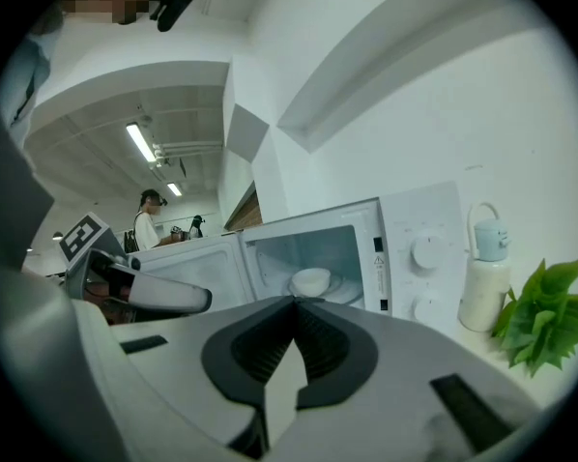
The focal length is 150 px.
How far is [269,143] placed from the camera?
62.1 centimetres

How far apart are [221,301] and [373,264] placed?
34.2cm

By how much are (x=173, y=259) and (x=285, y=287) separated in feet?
1.047

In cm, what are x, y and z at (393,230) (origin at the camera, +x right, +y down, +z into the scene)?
(12.2, 0.1, 14.7)

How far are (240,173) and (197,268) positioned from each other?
1.412 meters

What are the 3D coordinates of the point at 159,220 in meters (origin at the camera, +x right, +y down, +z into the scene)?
(-3.912, -0.257, 3.592)

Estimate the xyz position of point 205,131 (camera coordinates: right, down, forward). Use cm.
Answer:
(-157.8, -182.2, 216.4)

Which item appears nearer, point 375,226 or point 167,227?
point 375,226

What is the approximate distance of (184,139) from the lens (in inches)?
85.00

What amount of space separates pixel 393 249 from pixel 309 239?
41.0cm

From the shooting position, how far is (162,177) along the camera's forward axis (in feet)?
9.222

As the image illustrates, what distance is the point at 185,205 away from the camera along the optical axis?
12.892ft

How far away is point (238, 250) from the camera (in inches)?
14.31

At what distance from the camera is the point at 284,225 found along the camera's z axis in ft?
0.926

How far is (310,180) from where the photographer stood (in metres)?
0.651

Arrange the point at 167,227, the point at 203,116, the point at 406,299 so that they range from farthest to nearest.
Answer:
the point at 167,227, the point at 203,116, the point at 406,299

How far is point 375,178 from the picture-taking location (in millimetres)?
415

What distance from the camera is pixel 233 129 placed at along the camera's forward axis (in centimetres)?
66.6

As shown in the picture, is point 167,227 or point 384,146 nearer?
point 384,146

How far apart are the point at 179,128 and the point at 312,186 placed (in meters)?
2.817

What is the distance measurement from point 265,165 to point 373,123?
1.753 feet

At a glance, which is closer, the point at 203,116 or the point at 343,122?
the point at 343,122

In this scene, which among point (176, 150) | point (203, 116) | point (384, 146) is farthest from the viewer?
point (176, 150)
